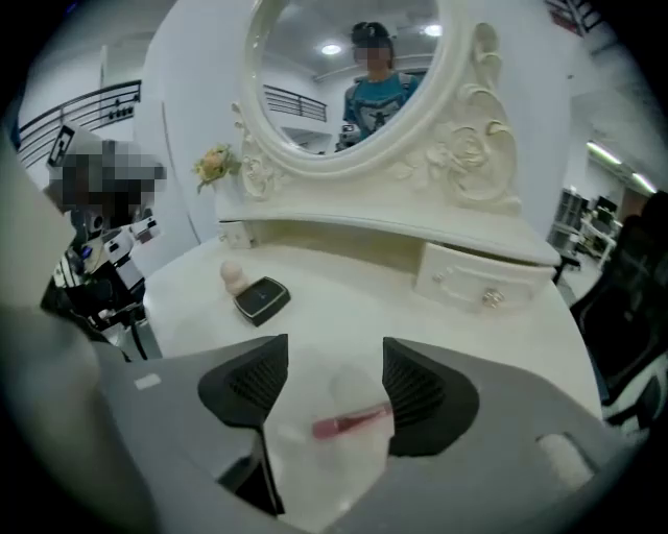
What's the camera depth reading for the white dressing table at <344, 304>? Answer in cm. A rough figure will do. 20 centimeters.
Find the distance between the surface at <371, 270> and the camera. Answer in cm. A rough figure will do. 26 centimeters.
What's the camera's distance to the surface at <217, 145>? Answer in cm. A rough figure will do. 40 centimeters.
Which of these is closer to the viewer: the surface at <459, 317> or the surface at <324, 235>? The surface at <459, 317>.
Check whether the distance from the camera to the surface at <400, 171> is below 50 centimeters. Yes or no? Yes.
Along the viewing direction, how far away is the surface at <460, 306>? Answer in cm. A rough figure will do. 16 centimeters.
